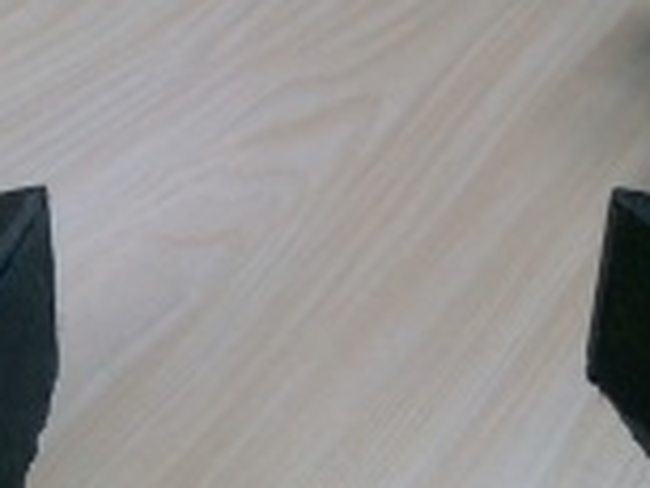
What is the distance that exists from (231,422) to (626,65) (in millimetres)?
279

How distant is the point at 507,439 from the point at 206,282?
11.1 cm

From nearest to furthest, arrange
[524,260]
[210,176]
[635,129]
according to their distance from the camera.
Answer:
[210,176] < [524,260] < [635,129]

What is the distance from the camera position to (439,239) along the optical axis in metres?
0.346

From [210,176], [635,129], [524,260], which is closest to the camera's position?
[210,176]

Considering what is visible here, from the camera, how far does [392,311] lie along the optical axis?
1.052ft

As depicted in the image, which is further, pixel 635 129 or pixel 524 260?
pixel 635 129

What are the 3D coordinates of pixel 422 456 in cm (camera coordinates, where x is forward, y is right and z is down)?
(29.5, 3.0, 6.6)

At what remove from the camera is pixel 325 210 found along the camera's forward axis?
13.14 inches

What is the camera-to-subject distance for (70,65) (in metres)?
0.326

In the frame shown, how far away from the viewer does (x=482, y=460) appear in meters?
0.302

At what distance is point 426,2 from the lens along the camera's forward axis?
42.0cm

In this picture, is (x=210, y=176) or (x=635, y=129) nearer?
(x=210, y=176)

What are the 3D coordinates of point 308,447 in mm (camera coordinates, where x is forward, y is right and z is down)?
(282, -6, 61)

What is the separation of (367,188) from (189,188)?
2.74 inches

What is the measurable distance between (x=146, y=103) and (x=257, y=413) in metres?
0.122

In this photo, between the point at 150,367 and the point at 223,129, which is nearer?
the point at 150,367

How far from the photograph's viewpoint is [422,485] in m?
0.289

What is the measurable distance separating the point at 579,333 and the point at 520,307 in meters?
0.024

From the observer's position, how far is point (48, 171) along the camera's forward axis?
299 mm

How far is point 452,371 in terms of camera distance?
0.317 m

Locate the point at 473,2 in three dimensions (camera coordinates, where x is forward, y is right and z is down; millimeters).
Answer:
(435, 69, -114)

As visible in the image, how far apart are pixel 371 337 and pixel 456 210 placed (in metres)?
0.072
